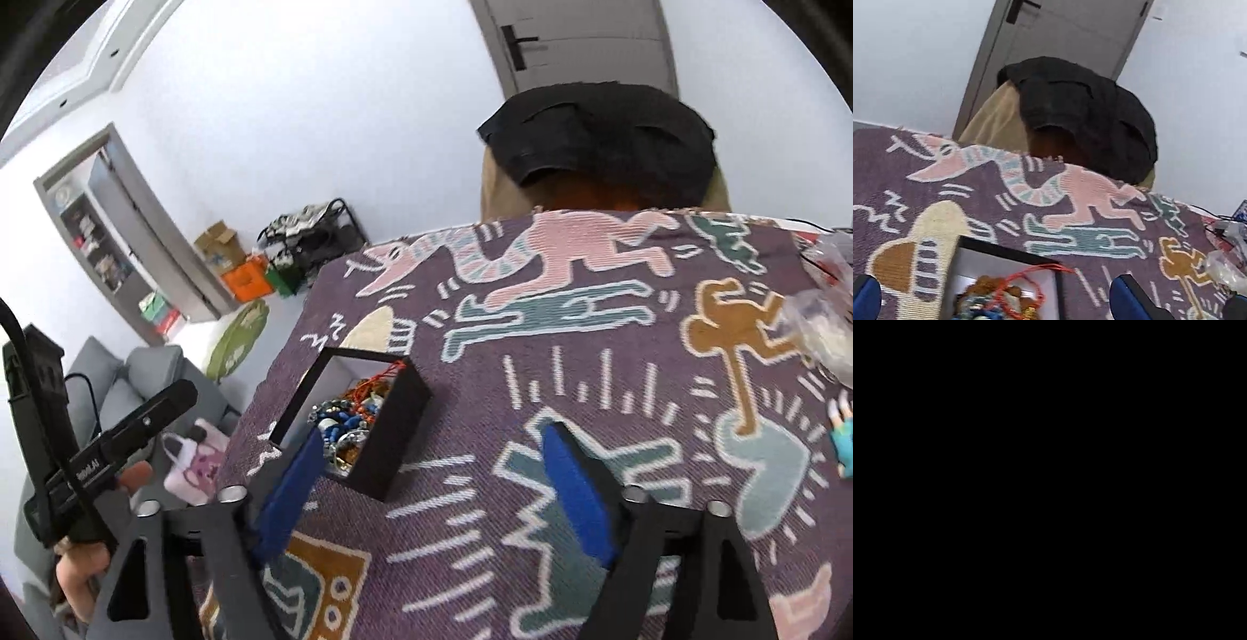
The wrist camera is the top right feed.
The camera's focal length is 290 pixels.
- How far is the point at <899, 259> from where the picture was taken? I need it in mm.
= 257
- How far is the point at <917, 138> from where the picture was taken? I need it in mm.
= 418
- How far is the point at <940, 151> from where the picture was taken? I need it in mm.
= 430
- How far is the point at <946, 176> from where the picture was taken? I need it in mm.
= 409
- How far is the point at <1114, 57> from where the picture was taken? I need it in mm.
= 1796
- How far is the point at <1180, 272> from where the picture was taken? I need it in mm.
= 465
